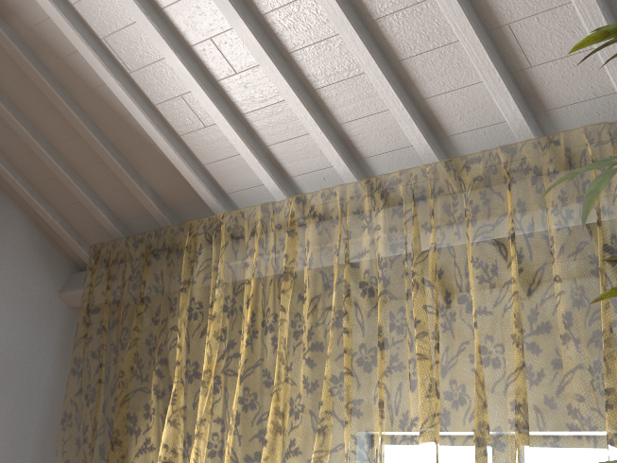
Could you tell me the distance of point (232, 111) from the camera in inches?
153

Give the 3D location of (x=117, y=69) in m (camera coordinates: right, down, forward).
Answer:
(-0.91, -0.77, 3.93)

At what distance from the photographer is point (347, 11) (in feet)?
10.5

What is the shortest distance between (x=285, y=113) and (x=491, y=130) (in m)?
0.92

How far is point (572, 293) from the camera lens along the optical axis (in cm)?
1091

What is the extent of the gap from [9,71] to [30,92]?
0.49ft

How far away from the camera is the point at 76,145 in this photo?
178 inches

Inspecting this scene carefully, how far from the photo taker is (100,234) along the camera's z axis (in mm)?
5077

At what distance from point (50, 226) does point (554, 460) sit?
25.5 ft

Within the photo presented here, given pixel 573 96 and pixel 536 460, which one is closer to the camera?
pixel 573 96

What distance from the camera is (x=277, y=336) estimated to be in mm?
13690

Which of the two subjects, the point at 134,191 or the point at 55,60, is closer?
the point at 55,60

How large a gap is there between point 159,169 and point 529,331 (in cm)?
796

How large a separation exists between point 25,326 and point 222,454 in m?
9.12

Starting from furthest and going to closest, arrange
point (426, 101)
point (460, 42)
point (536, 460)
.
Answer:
point (536, 460)
point (426, 101)
point (460, 42)

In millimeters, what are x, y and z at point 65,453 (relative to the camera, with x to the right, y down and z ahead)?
(-4306, 3923, 14843)

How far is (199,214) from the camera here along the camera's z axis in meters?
4.56

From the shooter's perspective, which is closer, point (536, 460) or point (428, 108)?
point (428, 108)

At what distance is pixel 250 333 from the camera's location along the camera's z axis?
1385cm

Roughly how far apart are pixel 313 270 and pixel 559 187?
412 centimetres

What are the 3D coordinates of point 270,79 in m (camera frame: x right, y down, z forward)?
(-0.16, -0.65, 3.57)

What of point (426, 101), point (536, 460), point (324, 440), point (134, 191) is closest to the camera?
point (426, 101)

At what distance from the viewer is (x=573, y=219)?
10390mm
